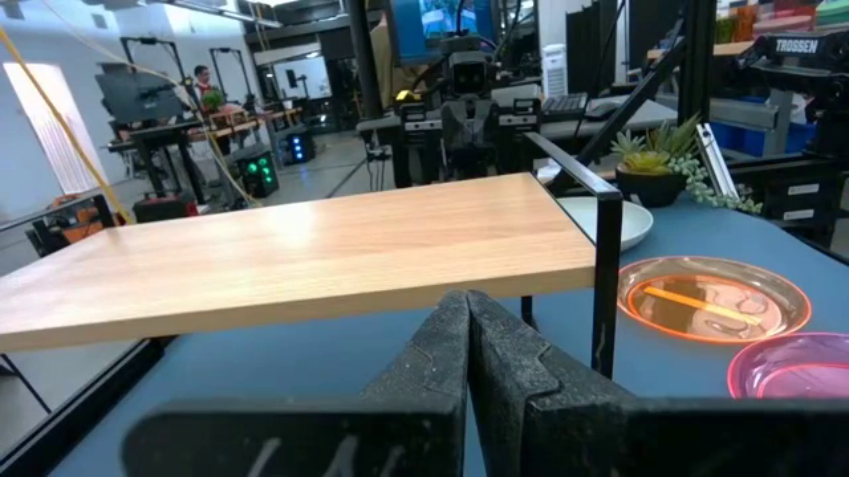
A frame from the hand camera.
Input: How far in the gripper's pointing direction does the orange strip lie beyond the fingertips? Roughly is fine.
Output: roughly 27 cm
Input: Still short of the translucent orange plate at (714, 300) after the jaws advance 39 cm straight ahead? True or false?
Output: false
Input: does the gripper need to shift left to line up with the orange strip
True or false?
Output: false
